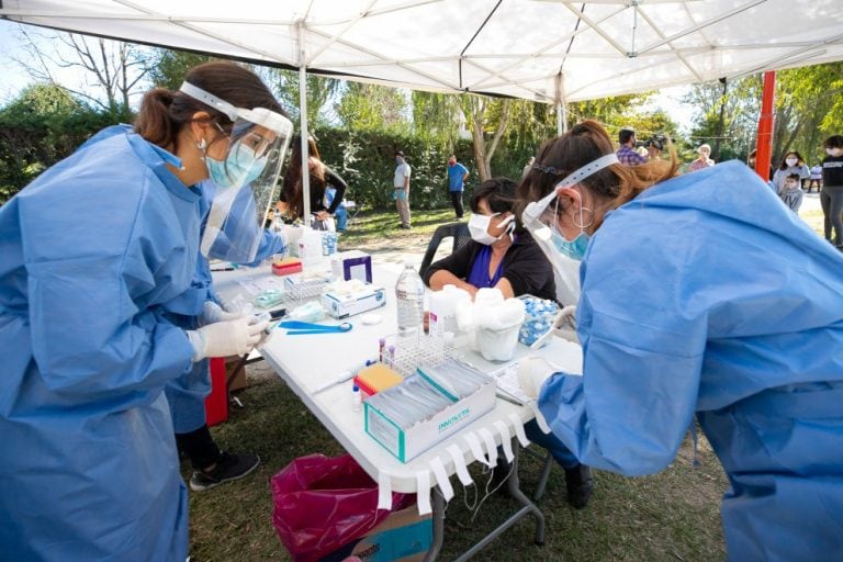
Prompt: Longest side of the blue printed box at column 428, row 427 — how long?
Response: 21.6 cm

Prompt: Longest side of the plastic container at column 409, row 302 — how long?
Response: 19.3 cm

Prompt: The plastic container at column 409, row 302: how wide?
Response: 6.9 cm

